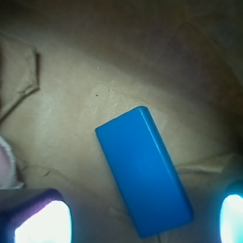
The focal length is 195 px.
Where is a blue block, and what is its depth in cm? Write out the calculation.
Pixel: (144, 172)
Edges: (120, 116), (169, 229)
Span in pixels = √((169 - 120)² + (229 - 116)²) = 123 px
Real span ≈ 6.3 cm
Distance from the camera = focal length × real span / span in pixels = 195 × 6.3 / 123 = 10.0 cm
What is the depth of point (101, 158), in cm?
11.4
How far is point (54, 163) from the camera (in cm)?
11.0
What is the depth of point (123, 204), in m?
0.112
